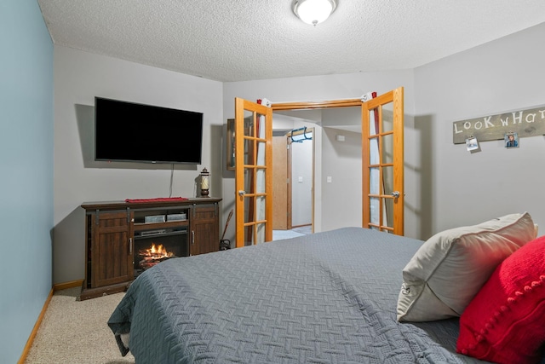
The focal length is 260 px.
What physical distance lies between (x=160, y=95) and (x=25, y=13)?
1.55 metres

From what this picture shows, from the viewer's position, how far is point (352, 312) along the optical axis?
865mm

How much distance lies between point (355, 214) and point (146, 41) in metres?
4.25

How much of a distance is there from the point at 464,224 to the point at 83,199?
4.22m

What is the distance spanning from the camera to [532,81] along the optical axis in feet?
7.86

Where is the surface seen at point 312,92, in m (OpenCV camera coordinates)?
(0.55, -1.23, 3.53)

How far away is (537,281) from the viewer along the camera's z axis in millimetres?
599

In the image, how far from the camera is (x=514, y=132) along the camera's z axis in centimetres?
250

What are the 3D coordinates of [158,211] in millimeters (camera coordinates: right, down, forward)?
(-1371, 359, 3104)

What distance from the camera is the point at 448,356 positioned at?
0.65 metres

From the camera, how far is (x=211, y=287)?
1.05m

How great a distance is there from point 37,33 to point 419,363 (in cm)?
313

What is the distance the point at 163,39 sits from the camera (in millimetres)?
2594

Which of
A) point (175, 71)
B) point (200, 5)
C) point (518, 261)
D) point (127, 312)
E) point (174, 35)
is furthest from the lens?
point (175, 71)

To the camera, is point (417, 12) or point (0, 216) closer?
point (0, 216)

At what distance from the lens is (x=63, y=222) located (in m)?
2.71

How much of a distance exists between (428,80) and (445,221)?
1720 mm

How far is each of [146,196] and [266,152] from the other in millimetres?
1605

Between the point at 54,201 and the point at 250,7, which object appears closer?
the point at 250,7

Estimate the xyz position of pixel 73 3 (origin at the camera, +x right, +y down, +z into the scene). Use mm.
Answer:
(-1595, -1428, 2064)

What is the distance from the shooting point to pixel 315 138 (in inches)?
185

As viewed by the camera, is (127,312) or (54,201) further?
(54,201)

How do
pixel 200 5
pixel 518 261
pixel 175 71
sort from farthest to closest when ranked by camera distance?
pixel 175 71 → pixel 200 5 → pixel 518 261
